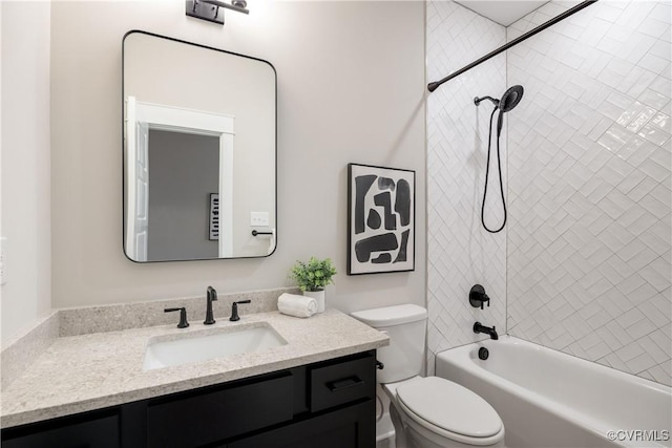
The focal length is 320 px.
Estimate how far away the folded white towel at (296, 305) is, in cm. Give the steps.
Endpoints: (276, 302), (317, 308)
Actual size ≈ 18.5 cm
Apparent size = √((317 − 276)² + (308 − 302)²) = 41 px
Distance = focal length × actual size / apparent size = 320 × 18.5 / 41 = 144.4 cm
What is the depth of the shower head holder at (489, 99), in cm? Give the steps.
Endpoints: (473, 100), (500, 102)
Actual size ≈ 18.6 cm
Apparent size = √((500 − 473)² + (102 − 100)²) = 27 px
Distance = focal length × actual size / apparent size = 320 × 18.6 / 27 = 220.4 cm
